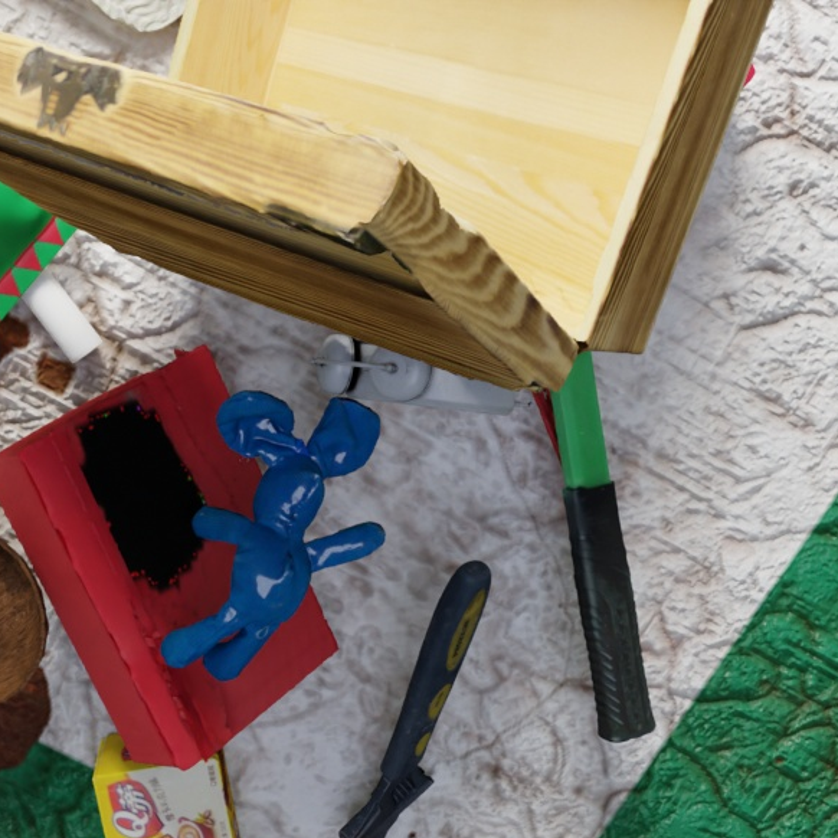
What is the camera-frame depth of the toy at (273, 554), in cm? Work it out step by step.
Edge pixels: (282, 400), (214, 678)
Physical size across the view ≈ 15.2 cm
Size in the image = √((282 - 214)² + (678 - 400)²) = 286 px
Focal length ≈ 1320 px
Distance from the camera = focal length × physical size / size in the image = 1320 × 15.2 / 286 = 70.2 cm
